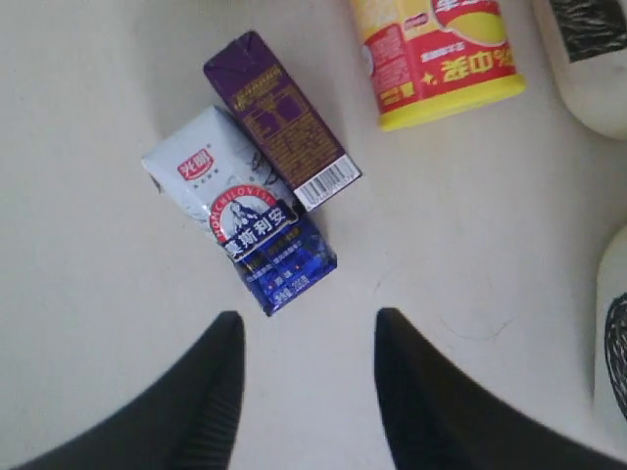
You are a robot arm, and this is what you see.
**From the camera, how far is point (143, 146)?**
The depth is 27.7 cm.

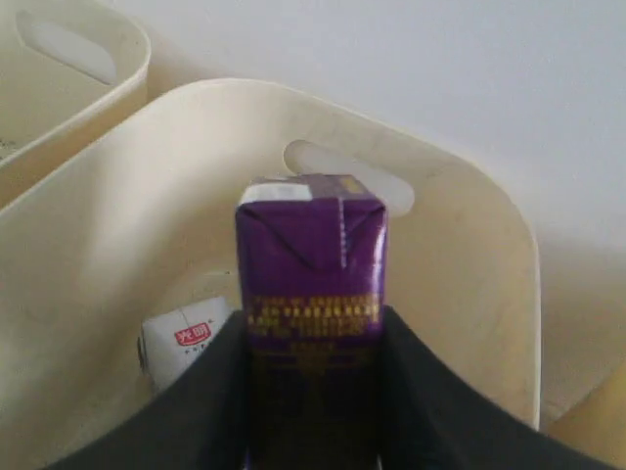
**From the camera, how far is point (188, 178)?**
The depth is 25.6 cm.

